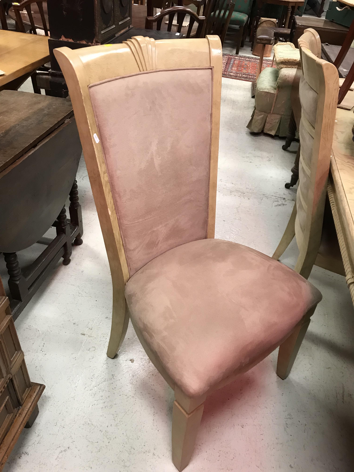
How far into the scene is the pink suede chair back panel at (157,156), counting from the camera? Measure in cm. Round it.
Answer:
122
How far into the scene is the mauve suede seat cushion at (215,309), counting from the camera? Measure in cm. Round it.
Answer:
118
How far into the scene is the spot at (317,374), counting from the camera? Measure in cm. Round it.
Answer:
157
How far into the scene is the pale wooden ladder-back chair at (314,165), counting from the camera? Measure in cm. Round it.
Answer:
134
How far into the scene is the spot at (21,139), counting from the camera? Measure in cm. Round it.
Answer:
144
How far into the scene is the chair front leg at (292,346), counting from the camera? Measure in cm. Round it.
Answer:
142
